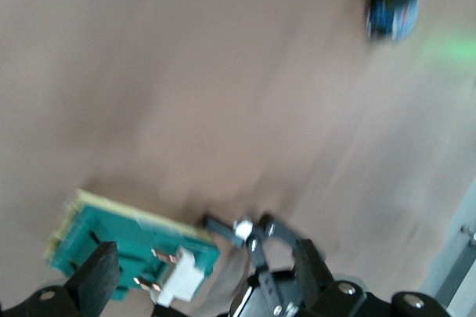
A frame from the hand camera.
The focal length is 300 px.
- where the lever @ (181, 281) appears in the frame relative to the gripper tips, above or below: below
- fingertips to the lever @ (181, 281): 0.079 m
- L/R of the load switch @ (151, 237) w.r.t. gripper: left
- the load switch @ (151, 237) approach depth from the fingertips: 0.044 m
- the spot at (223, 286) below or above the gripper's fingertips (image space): below
